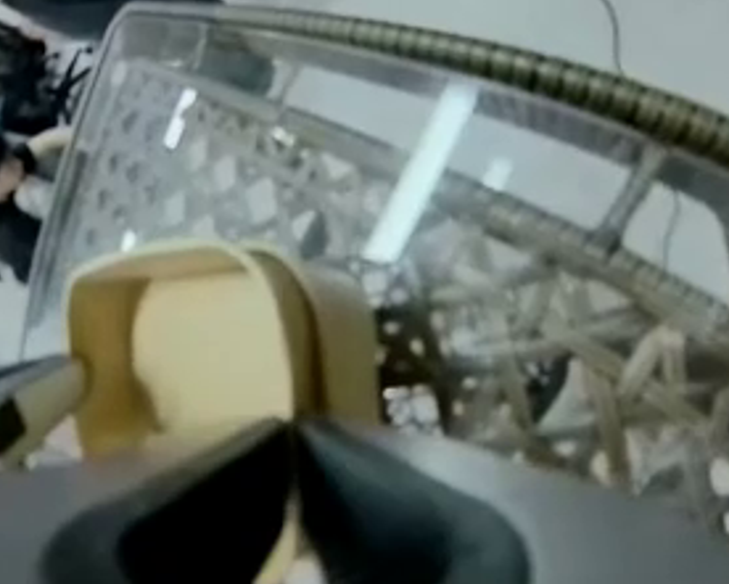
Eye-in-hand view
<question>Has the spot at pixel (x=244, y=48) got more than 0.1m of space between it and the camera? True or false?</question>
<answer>True.</answer>
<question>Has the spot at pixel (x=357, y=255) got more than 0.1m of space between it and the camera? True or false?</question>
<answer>True.</answer>
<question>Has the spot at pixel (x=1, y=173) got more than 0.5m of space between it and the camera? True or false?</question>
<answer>True.</answer>
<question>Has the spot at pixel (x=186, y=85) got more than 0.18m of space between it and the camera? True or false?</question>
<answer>True.</answer>
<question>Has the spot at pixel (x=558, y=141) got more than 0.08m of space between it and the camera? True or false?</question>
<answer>True.</answer>
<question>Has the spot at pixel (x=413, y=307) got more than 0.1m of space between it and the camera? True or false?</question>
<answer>True.</answer>
